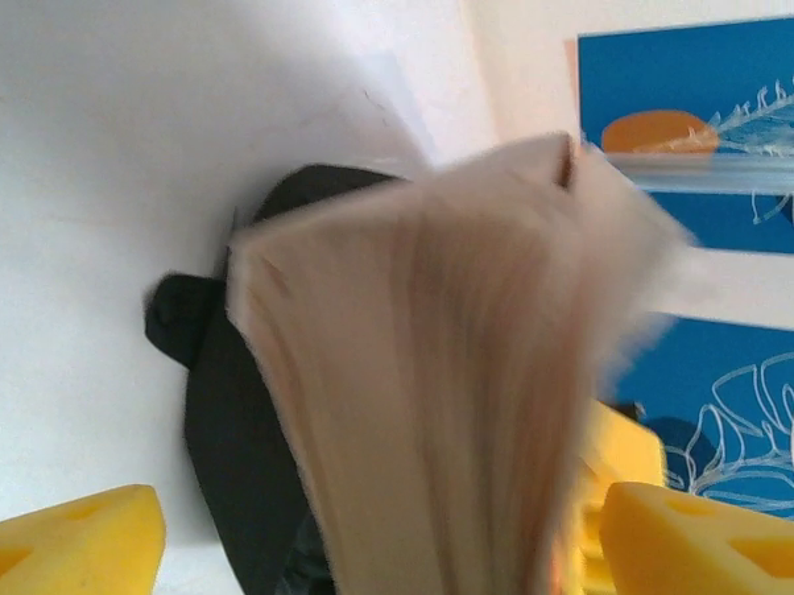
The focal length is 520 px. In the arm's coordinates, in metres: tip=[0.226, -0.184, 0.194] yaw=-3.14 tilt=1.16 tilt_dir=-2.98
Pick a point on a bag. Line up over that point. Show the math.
Bag: at (234, 436)
Where the gripper would land: left of the picture
Error right in the picture ~ 0.115 m
Error up in the picture ~ -0.077 m
Picture right, in the arm's axes = (cos(yaw), sin(yaw)) = (cos(-3.14), sin(-3.14)) = (-1.000, -0.002)
Picture up, in the arm's axes = (-sin(yaw), cos(yaw)) = (0.002, -1.000)
Move = error right * picture right + error up * picture up = 0.115 * (-1.000, -0.002) + (-0.077) * (0.002, -1.000) = (-0.115, 0.077) m
Target = tip + move = (0.226, -0.184) + (-0.115, 0.077) = (0.111, -0.107) m
Distance to move = sqrt((-0.115)**2 + 0.077**2) = 0.138 m
Lined up before the move (within 0.02 m)? 0.138 >= 0.02, so no
